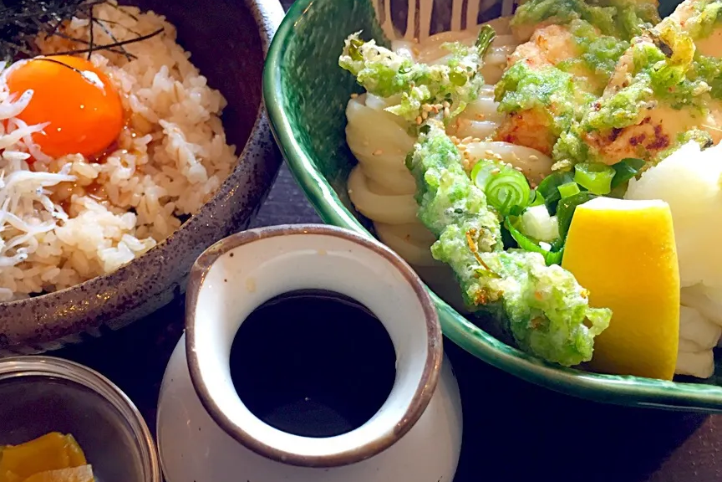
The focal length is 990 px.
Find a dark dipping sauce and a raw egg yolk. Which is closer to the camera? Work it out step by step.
Dark dipping sauce: pixel (313, 363), depth ≈ 24.8 cm
Raw egg yolk: pixel (68, 105), depth ≈ 32.3 cm
Compare the depths: 24.8 < 32.3
Closer: dark dipping sauce
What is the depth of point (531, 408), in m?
0.294
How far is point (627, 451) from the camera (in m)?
0.289
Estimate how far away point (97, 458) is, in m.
0.289
